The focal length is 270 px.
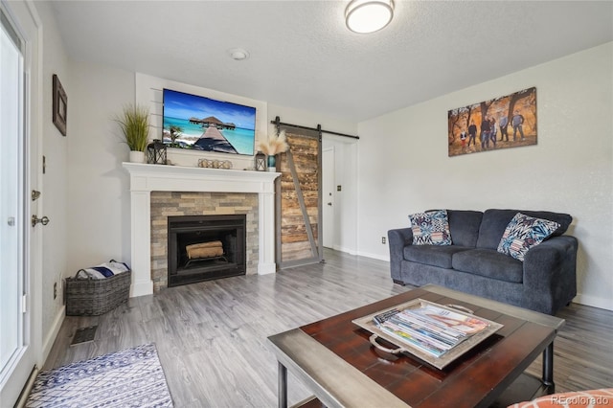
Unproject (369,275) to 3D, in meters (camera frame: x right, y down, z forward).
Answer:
(0.83, 0.95, 3.60)

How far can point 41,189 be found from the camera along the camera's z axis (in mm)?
1663

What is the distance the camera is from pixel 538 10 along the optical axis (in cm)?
202

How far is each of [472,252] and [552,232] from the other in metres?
0.64

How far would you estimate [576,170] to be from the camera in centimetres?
266

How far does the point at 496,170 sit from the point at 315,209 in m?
2.47

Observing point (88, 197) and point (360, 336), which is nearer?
point (360, 336)

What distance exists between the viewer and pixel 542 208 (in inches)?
113

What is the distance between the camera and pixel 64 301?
2.34m

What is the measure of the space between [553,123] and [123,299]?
4671mm

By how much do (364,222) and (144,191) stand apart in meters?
3.44

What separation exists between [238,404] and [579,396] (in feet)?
4.28

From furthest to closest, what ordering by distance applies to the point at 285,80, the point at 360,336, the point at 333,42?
1. the point at 285,80
2. the point at 333,42
3. the point at 360,336

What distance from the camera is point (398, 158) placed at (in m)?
4.29

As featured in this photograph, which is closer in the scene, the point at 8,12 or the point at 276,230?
the point at 8,12

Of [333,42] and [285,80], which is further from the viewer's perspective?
[285,80]

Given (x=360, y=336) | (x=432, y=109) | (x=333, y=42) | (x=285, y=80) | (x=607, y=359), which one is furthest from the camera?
(x=432, y=109)

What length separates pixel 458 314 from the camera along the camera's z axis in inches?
49.8

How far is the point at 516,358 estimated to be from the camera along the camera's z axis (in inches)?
38.3

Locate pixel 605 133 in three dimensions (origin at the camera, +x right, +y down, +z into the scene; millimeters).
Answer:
(2761, -649, 2498)

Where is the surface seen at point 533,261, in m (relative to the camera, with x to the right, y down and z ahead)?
(1.82, 0.47, 2.17)

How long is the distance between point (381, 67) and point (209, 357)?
3053 mm

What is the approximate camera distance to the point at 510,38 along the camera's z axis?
239 centimetres
